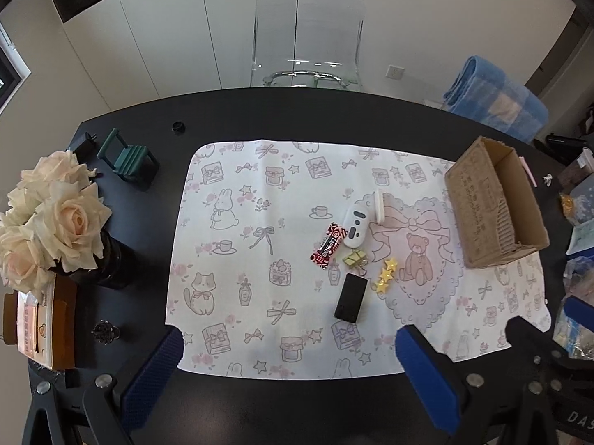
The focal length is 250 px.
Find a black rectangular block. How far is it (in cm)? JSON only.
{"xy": [350, 297], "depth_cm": 34.7}
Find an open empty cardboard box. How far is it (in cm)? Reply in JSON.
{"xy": [495, 203], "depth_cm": 28.1}
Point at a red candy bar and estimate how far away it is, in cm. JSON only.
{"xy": [328, 245], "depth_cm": 36.1}
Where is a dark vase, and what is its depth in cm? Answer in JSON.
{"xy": [117, 260], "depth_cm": 31.3}
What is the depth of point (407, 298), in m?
0.36
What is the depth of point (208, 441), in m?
0.29
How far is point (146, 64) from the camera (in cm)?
94.5
